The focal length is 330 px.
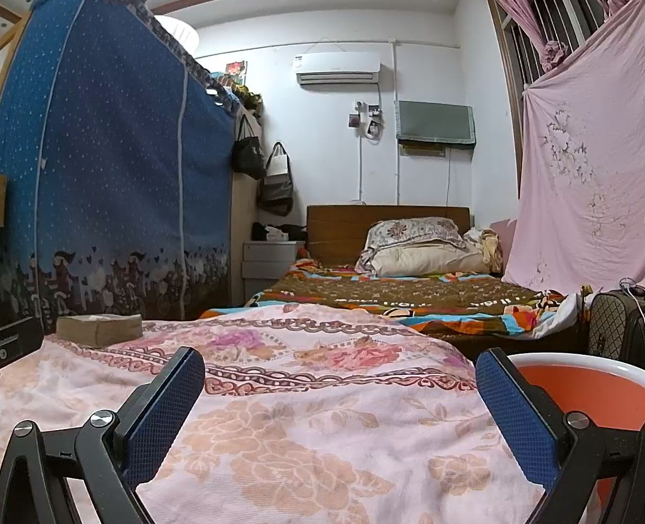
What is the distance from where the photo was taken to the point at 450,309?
1.12 metres

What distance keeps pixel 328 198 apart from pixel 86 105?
88.83 inches

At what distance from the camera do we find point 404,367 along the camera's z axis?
0.941 feet

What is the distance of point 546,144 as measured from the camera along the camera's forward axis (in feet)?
4.72

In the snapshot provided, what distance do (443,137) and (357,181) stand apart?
89.2cm

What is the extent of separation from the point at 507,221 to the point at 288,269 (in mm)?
1631

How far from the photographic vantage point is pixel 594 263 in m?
1.05

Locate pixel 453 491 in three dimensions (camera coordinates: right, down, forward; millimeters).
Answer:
(66, 120, 128)

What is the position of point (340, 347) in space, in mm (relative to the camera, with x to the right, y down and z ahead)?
(21, 103, 387)

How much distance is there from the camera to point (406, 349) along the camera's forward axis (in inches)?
13.72

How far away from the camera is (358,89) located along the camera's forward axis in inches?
108.68

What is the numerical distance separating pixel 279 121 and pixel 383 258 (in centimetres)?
166.3

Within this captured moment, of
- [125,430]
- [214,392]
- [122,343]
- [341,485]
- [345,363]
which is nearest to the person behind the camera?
[125,430]

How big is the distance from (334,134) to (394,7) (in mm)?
1674

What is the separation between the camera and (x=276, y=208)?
2.84 metres

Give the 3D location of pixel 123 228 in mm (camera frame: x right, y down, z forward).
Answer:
(-711, -114, 1010)

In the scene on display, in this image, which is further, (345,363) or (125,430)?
(345,363)

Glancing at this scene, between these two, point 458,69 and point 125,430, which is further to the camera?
point 458,69

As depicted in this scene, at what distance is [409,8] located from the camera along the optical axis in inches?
102.46

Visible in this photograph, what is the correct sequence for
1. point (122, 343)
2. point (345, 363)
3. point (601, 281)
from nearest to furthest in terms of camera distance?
1. point (345, 363)
2. point (122, 343)
3. point (601, 281)

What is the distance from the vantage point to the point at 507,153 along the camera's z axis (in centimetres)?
195.4

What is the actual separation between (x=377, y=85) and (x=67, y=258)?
9.487 feet

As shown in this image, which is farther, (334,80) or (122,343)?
(334,80)
